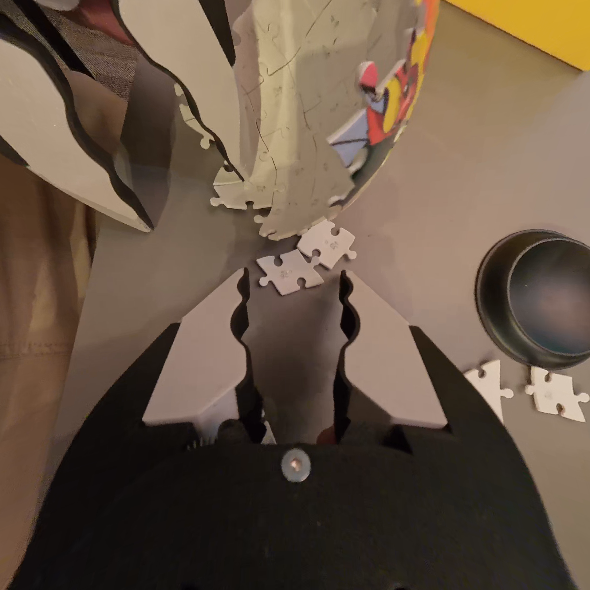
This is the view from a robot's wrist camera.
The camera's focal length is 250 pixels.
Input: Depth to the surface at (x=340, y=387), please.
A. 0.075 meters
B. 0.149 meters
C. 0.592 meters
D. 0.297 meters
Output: A. 0.075 meters
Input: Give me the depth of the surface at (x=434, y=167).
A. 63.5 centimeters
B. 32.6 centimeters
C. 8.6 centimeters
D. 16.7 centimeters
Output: D. 16.7 centimeters
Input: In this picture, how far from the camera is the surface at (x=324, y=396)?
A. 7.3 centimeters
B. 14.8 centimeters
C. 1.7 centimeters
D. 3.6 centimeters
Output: B. 14.8 centimeters
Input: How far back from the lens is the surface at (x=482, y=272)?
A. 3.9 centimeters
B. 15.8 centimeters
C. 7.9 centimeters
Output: B. 15.8 centimeters
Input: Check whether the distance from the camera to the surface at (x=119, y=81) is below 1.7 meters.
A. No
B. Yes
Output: B. Yes
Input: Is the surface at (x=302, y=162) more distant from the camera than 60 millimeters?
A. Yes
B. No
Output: A. Yes
